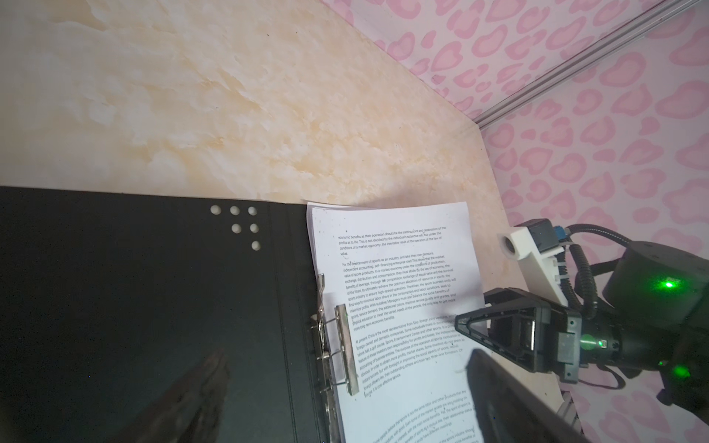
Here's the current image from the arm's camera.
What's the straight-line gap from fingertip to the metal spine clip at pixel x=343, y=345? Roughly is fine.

Looks like 14 centimetres.

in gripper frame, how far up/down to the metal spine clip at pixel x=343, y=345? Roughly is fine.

Move 11 centimetres down.

